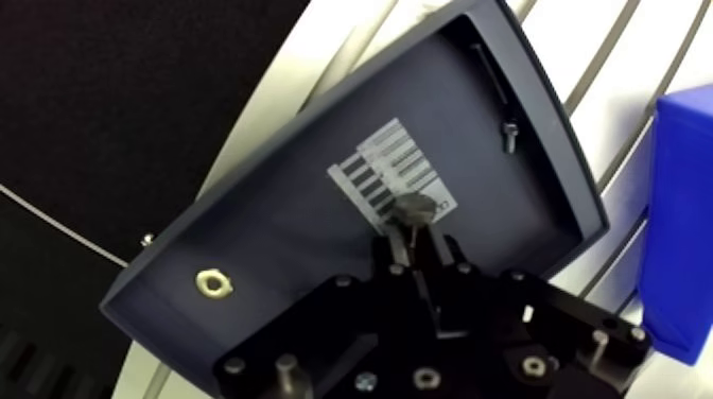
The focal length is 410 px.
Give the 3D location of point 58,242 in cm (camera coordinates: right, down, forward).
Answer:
(-103.0, 14.2, 122.2)

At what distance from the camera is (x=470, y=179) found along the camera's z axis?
0.174 meters

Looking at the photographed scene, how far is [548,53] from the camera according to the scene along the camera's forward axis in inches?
6.29

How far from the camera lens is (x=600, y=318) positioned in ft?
0.341

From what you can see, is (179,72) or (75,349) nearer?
(179,72)

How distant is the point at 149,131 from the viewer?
1.103m

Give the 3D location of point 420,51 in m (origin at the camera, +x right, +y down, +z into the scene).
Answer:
(0.031, -0.060, 0.151)

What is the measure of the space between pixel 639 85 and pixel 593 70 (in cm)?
3.3

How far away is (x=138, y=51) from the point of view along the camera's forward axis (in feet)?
3.297

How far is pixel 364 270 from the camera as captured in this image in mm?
190

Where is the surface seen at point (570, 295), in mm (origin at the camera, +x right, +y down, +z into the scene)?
(76, 30, 117)

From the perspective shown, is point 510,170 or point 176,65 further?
point 176,65

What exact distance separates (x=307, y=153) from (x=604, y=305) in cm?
22.1

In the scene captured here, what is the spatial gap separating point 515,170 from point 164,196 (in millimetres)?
1188

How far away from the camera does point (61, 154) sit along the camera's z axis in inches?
43.50

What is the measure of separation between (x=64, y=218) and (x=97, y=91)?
18.91 inches

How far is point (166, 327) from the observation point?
0.180 metres

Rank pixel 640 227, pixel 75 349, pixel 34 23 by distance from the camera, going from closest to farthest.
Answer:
pixel 640 227 → pixel 34 23 → pixel 75 349

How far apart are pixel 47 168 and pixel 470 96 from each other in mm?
1425

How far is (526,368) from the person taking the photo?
80 mm

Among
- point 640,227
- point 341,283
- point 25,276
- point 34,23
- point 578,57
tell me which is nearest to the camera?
point 341,283

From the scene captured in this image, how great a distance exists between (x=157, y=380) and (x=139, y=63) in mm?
1055
